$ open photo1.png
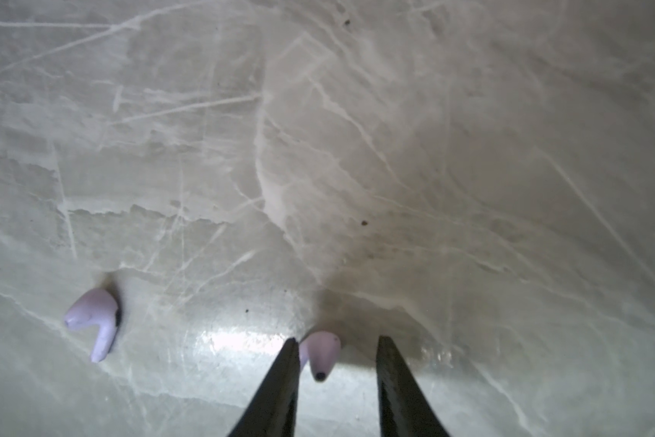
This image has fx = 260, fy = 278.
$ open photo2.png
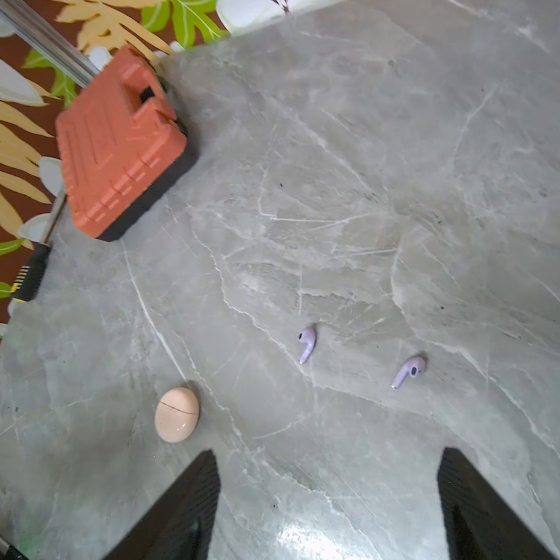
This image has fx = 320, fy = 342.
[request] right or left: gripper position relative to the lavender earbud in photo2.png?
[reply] left
